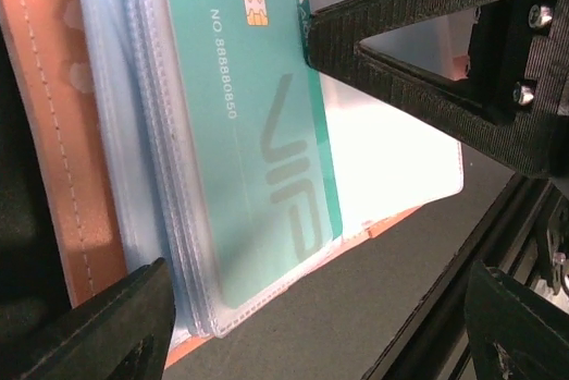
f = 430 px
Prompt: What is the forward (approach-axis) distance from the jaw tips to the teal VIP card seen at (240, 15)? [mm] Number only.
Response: 42

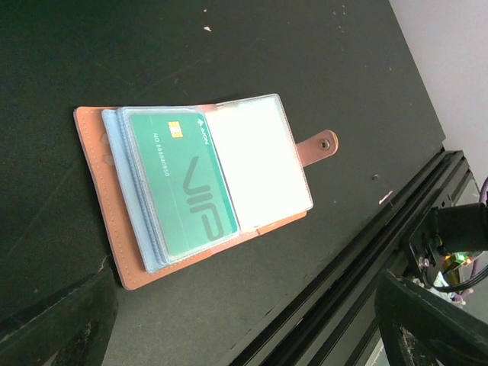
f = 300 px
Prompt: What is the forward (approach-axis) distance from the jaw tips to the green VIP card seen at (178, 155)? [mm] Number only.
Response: 104

